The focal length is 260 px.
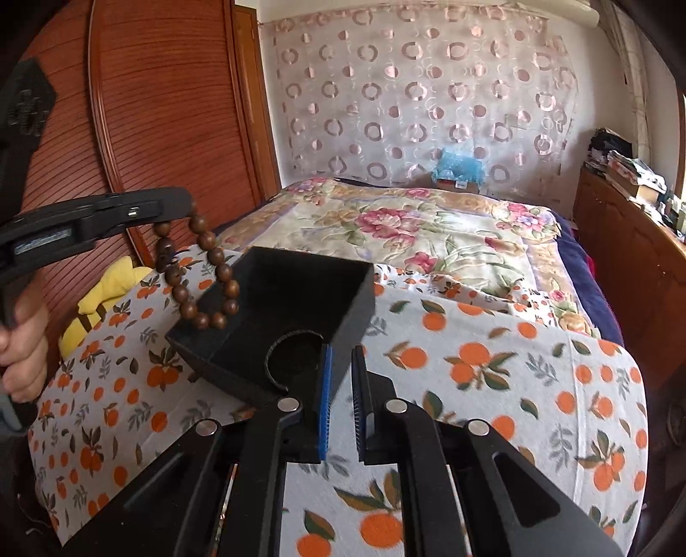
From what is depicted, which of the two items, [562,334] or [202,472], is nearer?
[202,472]

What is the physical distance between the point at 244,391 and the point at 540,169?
81.88 inches

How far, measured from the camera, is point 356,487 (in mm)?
132

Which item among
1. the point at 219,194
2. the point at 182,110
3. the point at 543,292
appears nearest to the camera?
the point at 543,292

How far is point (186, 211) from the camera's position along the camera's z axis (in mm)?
133

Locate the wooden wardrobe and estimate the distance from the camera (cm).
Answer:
(163, 107), 63.1 cm

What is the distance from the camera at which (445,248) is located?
830 mm

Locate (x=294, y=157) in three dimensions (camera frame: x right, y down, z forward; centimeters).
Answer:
(-40.8, -113.7, 207.2)

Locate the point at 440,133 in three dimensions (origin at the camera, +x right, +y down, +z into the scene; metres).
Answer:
(0.703, -1.109, 1.561)

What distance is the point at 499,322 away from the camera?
0.21 meters

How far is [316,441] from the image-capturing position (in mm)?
67

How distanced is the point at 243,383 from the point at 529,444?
7.80 inches

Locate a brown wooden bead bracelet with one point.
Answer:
(202, 274)

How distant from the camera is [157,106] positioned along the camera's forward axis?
23.73 inches

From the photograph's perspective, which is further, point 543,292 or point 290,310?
point 543,292

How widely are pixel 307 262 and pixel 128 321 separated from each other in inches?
10.81

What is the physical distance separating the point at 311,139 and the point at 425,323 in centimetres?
212.3

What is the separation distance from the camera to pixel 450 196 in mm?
1138

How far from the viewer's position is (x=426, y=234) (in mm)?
920
